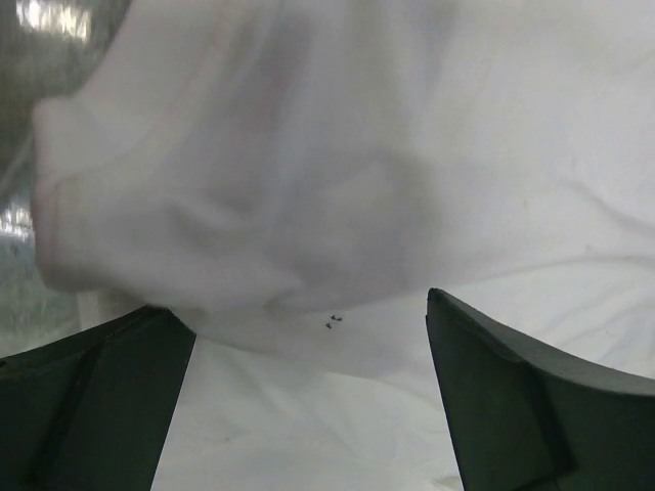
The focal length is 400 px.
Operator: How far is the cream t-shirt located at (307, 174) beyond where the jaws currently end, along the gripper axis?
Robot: Close to 1.3 inches.
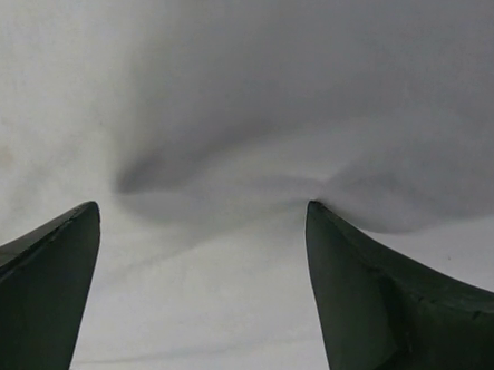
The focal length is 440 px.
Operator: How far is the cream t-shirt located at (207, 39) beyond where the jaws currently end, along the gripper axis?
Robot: Close to 0.8 inches.
